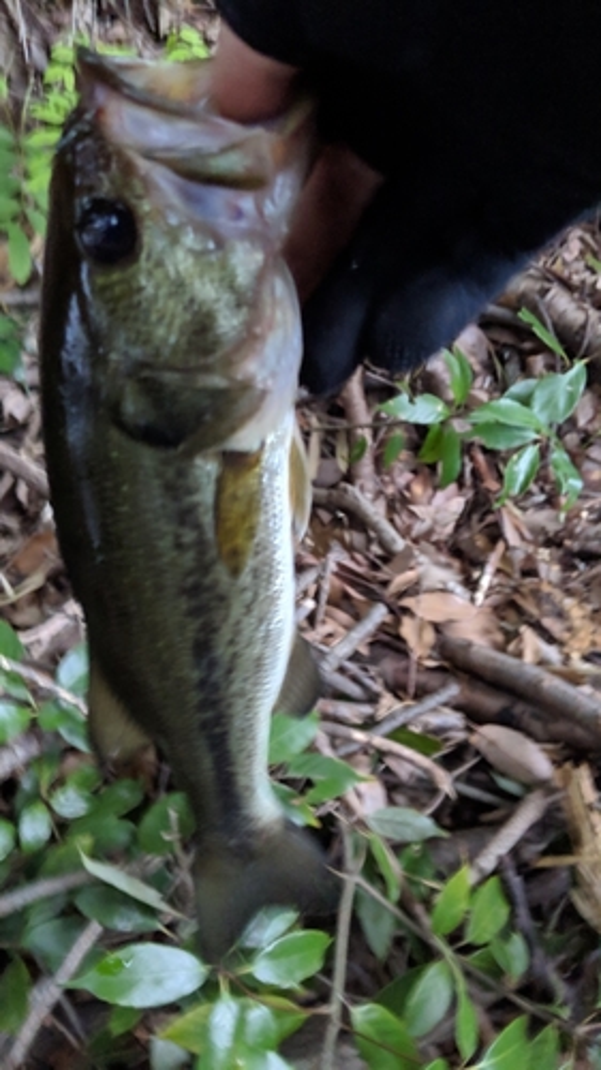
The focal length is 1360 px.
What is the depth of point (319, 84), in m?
0.53
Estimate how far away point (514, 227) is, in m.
0.57
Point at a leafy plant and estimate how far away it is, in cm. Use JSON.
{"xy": [501, 424], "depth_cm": 74.9}
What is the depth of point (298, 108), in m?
0.52
